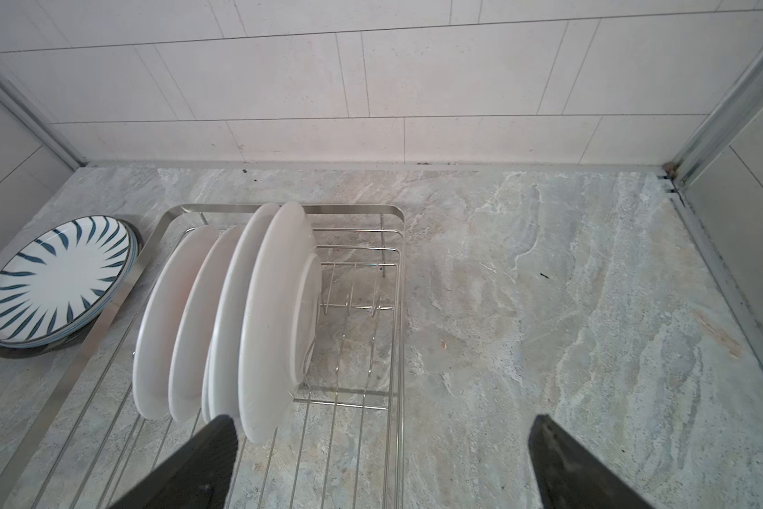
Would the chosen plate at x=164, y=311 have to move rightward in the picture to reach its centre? Yes
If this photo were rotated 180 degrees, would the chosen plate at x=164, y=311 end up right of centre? Yes
